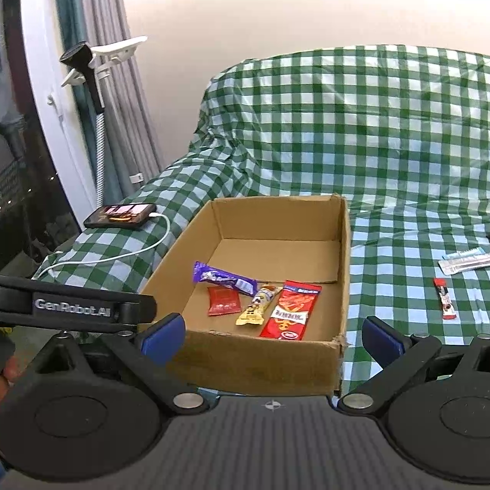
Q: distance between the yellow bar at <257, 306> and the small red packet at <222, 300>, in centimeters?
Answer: Best guess: 8.1 centimeters.
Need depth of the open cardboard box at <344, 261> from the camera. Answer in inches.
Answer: Estimated at 15.0 inches.
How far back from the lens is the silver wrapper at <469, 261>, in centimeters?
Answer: Somewhere near 48.5 centimeters.
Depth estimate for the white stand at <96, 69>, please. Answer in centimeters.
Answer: Maybe 63.2 centimeters.
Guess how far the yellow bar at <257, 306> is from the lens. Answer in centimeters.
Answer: That's 41.7 centimeters.
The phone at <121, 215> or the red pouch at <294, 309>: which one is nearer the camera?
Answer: I'd say the red pouch.
